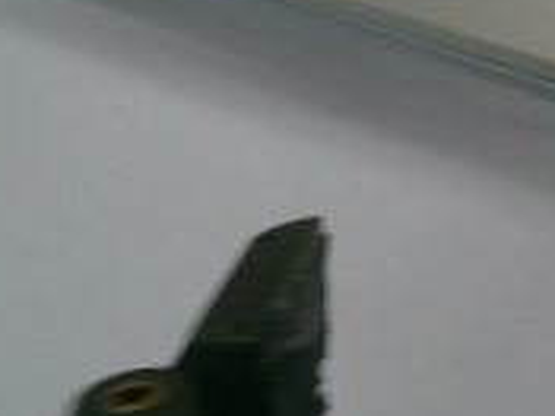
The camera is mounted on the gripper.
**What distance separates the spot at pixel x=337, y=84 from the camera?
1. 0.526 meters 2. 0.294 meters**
2. 0.294 meters

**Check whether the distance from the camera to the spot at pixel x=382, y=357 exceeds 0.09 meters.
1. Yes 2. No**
1. Yes

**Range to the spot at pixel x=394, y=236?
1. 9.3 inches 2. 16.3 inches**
1. 9.3 inches

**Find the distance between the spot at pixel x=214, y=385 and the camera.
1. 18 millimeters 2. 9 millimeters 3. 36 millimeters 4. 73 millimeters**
4. 73 millimeters

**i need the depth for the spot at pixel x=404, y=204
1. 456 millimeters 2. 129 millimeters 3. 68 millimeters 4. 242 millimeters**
4. 242 millimeters

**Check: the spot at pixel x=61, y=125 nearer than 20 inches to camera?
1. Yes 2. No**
1. Yes

